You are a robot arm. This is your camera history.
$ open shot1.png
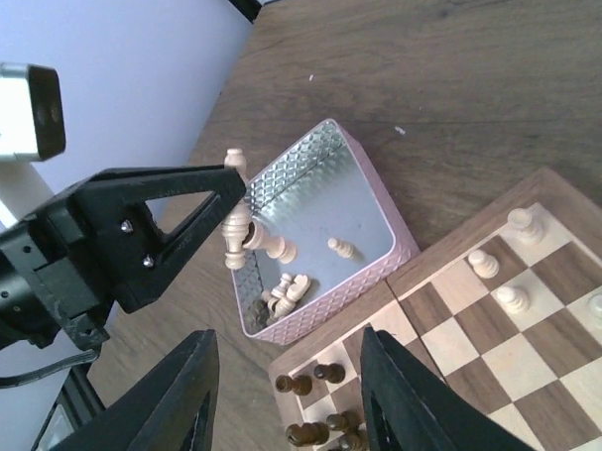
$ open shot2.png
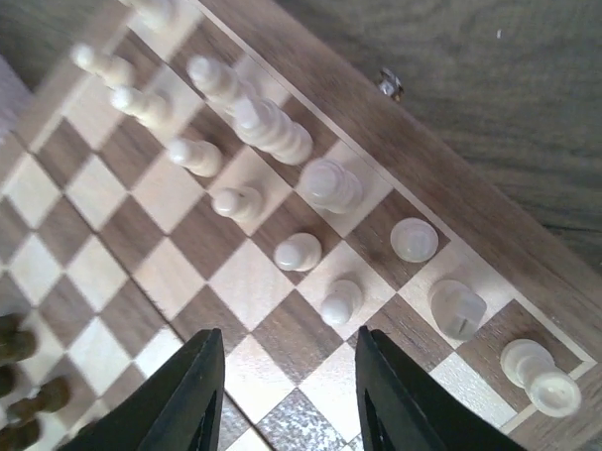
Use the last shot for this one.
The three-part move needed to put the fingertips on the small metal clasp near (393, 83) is 1.8 inches right, 2.0 inches up and 4.1 inches forward.
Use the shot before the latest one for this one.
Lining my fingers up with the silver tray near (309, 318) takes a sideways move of 0.8 inches right.
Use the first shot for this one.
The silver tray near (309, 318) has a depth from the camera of 13.7 inches.
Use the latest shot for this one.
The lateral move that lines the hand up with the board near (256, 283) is 0.6 inches left.
